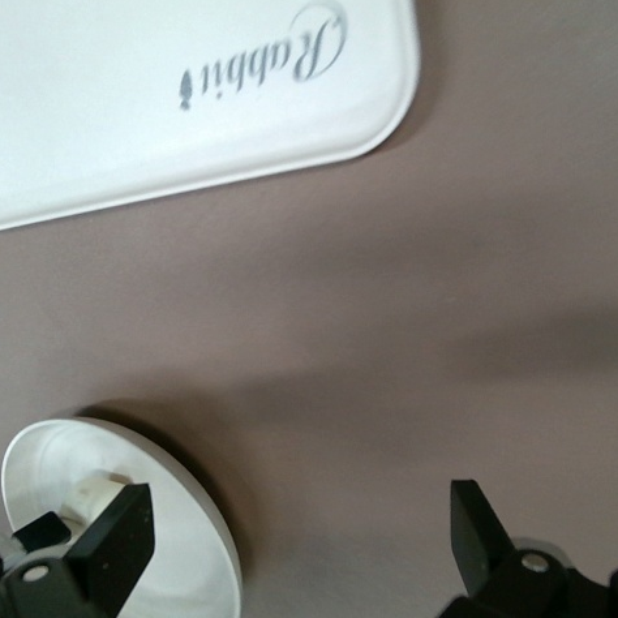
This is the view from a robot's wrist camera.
**Distance between end-effector fingertips and the plate seen at (60, 456)?**
23.8 centimetres.

